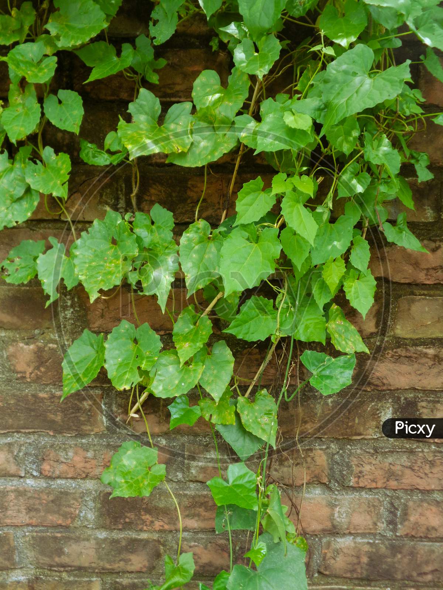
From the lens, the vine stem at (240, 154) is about 0.85m away.
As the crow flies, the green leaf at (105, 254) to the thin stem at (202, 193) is 0.18m.
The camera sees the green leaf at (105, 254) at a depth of 0.83m.
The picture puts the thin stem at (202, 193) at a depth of 0.89m.
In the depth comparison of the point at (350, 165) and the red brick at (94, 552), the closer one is the point at (350, 165).
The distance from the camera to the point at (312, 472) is 0.96m.
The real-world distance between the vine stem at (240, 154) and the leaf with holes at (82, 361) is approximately 0.38m.
